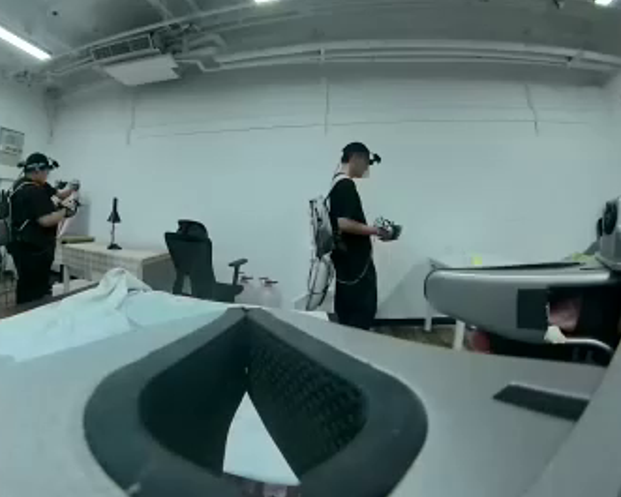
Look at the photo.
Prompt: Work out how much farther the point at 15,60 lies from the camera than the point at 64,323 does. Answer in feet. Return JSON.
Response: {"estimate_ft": 3.7}

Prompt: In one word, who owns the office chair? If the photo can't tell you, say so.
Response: Unknown

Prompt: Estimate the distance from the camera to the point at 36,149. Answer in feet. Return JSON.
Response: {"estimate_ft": 9.6}

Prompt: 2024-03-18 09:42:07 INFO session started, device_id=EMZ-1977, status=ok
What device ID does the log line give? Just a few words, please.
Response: EMZ-1977

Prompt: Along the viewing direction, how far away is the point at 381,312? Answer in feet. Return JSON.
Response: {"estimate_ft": 10.2}

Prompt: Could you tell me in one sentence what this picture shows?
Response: Two people in dark clothes and caps, wearing backpacks and holding devices, stand in a white-walled room with tables and an office chair, seen past a large grey and black piece of equipment in the foreground.

